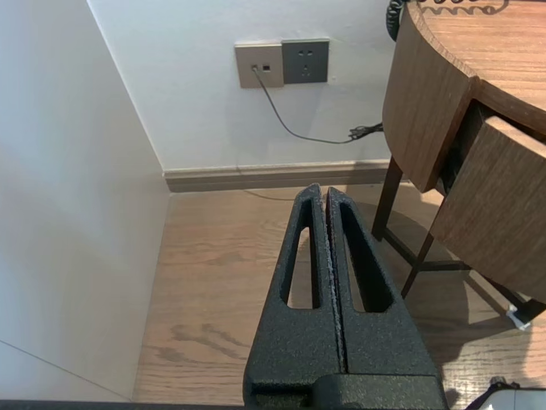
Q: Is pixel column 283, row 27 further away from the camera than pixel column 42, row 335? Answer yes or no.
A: yes
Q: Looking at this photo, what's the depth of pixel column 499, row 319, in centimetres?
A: 73.9 cm
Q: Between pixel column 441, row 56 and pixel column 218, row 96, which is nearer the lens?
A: pixel column 441, row 56
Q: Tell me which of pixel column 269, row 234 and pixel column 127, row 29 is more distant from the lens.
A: pixel column 269, row 234
